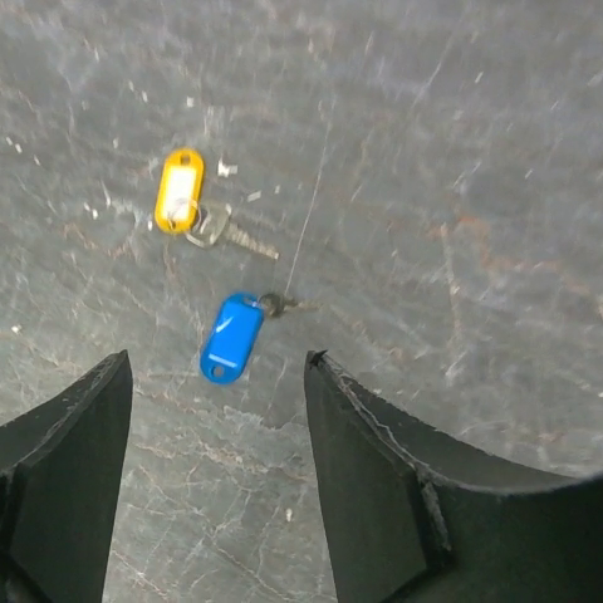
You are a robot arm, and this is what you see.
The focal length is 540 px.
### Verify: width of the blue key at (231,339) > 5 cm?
No.

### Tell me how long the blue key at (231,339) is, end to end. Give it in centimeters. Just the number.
4.8

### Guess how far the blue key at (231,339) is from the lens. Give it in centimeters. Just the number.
27.7

